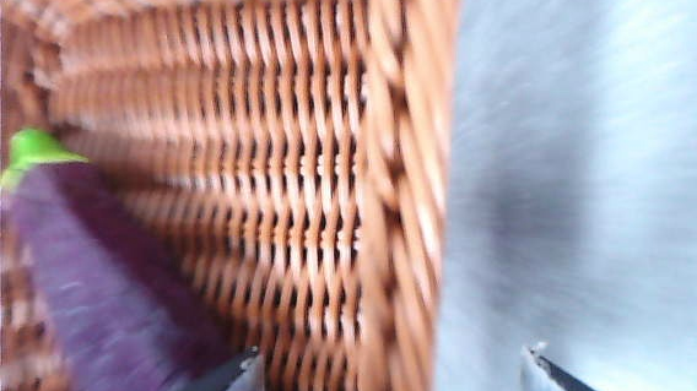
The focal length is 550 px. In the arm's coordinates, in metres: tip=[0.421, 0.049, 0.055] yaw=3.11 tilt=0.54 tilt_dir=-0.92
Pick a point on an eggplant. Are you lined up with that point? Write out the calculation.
Eggplant: at (109, 296)
Spot straight below the gripper: (401, 362)
Error right in the image ≈ -0.075 m
Error up in the image ≈ 0.015 m
Image right, in the arm's axes = (cos(yaw), sin(yaw)) = (cos(3.11), sin(3.11)) = (-1.000, 0.032)
Image up, in the arm's axes = (-sin(yaw), cos(yaw)) = (-0.032, -1.000)
Move = error right * image right + error up * image up = -0.075 * (-1.000, 0.032) + 0.015 * (-0.032, -1.000) = (0.075, -0.017) m
Goal = tip + move = (0.421, 0.049) + (0.075, -0.017) = (0.496, 0.032) m
Length of the move = sqrt(0.075^2 + (-0.017)^2) = 0.077 m
Lined up (within 0.02 m)? 0.077 >= 0.02, so no
